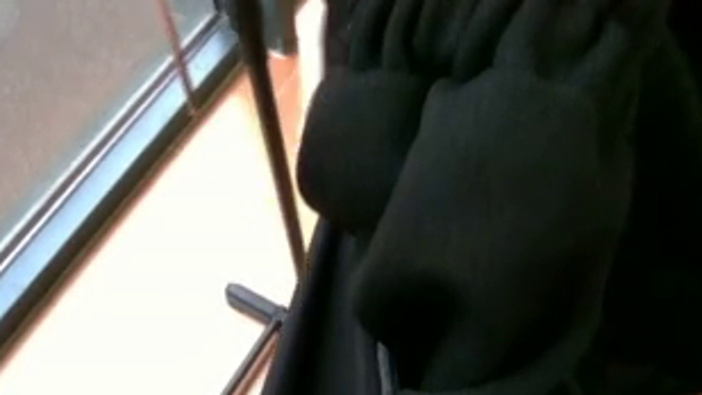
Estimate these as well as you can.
(1) Tell me the distance from the viewpoint to the spot at [10, 51]. (in feet) Digits only.
Solution: 3.9
(2) I want to know how far the spot at [105, 101] is from the camera. (in feet) Digits only.
Solution: 4.8
(3) Distance of the spot at [230, 328] relative to the spot at [10, 51]? (in feet) Digits only.
Solution: 1.9
(4) Tell me the distance between the spot at [248, 328] and the spot at [62, 135]. (in feet) Digits only.
Solution: 1.6
(5) I want to know how far the spot at [248, 328] is from the camera. (in feet) Digits only.
Solution: 4.4
(6) How far does the camera sit from the spot at [103, 5]? (in feet) Digits only.
Solution: 4.5
(7) Find the depth of the spot at [62, 135]. (in feet) Digits only.
Solution: 4.5
(8) What's the spatial distance between the spot at [103, 5] and the spot at [105, 101]? (in feet) Digits only.
Solution: 0.6
